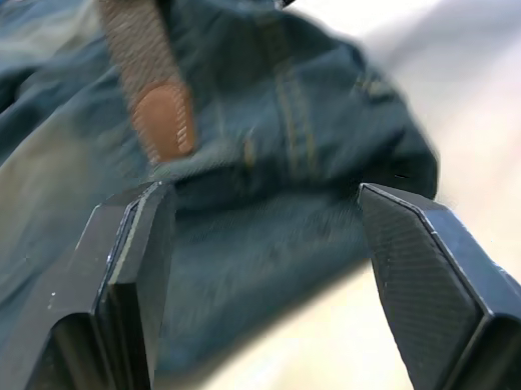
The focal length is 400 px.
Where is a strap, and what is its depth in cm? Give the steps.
Pixel: (157, 94)
Edges: (121, 78), (174, 61)
Size in pixels = sqrt((174 - 121)^2 + (78 - 61)^2) = 56 px
Actual size: about 3.1 cm
Distance = focal length * actual size / size in pixels = 400 * 3.1 / 56 = 22.1 cm
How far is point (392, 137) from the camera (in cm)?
17.2
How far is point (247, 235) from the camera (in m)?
0.178
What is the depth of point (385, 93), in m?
0.183
